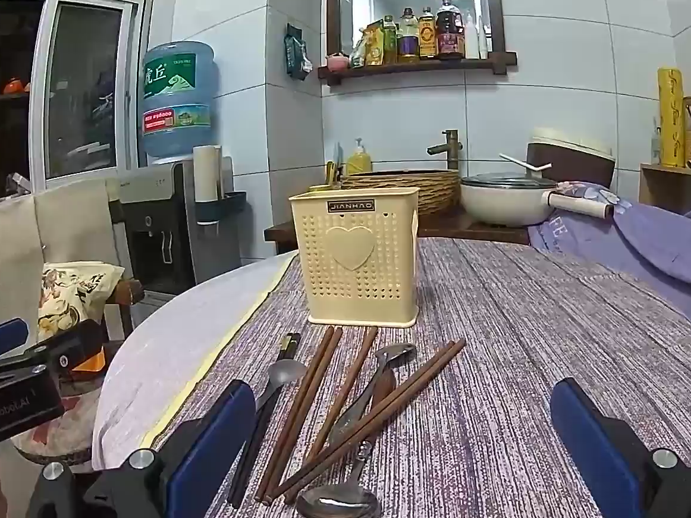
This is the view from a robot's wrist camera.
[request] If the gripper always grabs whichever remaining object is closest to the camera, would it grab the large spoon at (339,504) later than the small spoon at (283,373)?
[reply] no
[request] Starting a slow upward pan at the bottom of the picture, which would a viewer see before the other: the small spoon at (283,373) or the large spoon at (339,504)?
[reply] the large spoon
